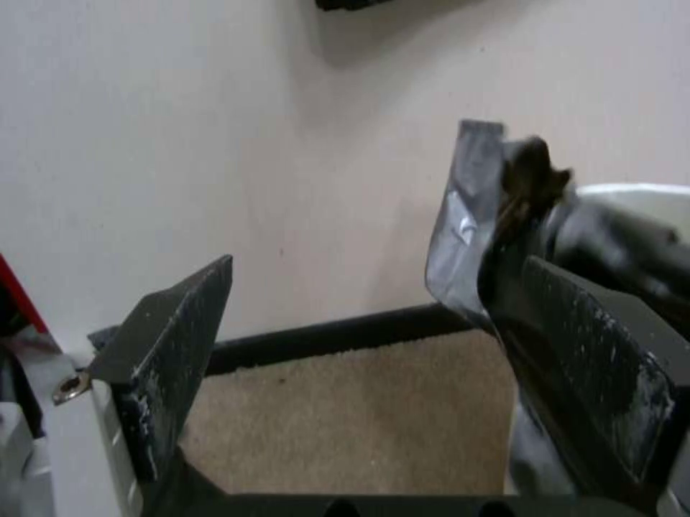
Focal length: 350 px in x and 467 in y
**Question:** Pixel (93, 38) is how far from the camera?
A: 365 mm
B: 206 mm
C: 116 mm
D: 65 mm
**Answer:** A: 365 mm

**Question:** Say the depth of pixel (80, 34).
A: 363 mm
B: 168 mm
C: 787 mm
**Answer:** A: 363 mm

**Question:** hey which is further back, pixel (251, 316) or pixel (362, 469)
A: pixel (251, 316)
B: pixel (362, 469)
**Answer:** A: pixel (251, 316)

